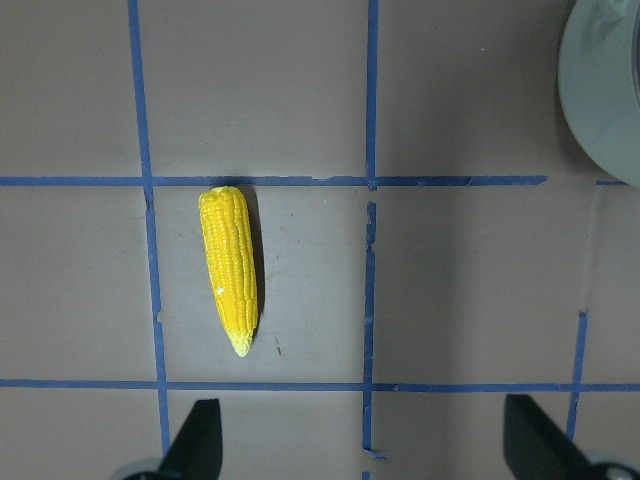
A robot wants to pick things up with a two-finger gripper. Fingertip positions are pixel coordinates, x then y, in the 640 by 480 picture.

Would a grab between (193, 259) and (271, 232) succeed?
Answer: Yes

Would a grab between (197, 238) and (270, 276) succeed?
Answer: Yes

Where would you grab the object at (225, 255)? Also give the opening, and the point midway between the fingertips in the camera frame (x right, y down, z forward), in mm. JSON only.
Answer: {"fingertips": [[206, 276], [265, 269]], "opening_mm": 66, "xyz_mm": [-94, 33, 502]}

